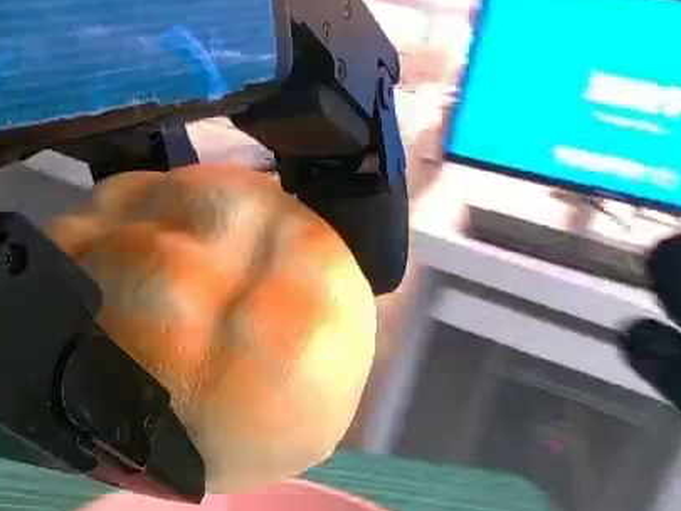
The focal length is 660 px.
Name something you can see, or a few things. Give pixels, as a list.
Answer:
- bun [214,318]

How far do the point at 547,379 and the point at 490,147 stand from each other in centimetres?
47.1

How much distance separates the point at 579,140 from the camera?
119.5 centimetres

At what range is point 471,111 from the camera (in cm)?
121.4

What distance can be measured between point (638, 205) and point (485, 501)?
85.1 centimetres

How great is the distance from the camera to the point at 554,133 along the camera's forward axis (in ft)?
3.935

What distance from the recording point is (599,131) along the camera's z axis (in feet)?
3.889

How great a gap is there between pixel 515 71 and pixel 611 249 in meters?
0.368

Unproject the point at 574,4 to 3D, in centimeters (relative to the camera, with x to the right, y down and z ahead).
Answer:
(40.2, -43.4, 114.1)

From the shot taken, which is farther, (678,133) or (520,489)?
(678,133)

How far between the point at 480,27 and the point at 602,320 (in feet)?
1.773

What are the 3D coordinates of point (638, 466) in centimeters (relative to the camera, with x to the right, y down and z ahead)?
(57.6, 40.8, 137.3)

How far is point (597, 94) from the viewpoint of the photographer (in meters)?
1.171

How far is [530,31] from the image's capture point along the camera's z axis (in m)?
1.164

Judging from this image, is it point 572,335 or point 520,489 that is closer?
point 520,489

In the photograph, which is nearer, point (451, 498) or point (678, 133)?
point (451, 498)

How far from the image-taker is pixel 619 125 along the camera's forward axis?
1.177 metres

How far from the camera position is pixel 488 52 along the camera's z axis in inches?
46.68
